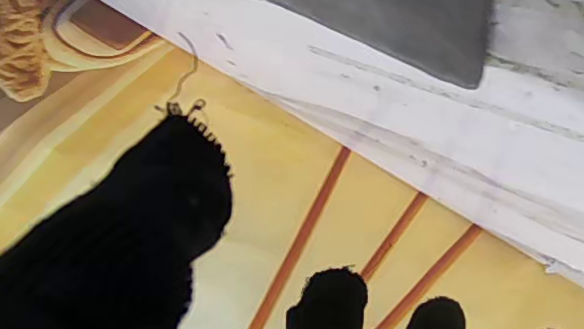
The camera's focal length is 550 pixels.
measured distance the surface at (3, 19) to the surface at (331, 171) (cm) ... 41.5
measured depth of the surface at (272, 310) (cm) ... 49.1
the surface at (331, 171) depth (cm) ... 54.4
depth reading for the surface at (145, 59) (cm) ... 62.1
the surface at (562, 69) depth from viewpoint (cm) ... 20.4
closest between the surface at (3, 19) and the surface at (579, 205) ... surface at (579, 205)
